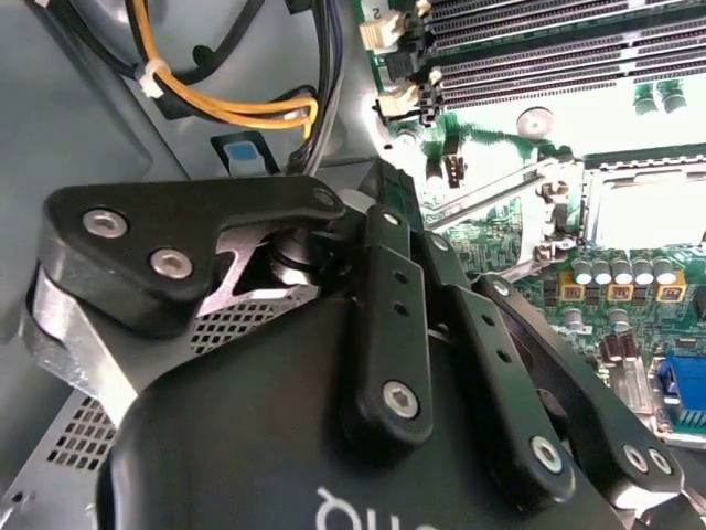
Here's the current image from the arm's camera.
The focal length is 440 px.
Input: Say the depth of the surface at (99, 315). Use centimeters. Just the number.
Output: 7.5
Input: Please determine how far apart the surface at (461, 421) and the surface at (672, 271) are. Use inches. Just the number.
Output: 5.5
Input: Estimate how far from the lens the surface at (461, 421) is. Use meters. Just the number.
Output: 0.081
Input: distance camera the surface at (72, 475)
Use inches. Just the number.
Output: 4.9
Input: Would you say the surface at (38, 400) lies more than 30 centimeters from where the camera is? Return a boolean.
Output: False
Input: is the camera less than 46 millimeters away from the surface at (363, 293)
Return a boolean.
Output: False
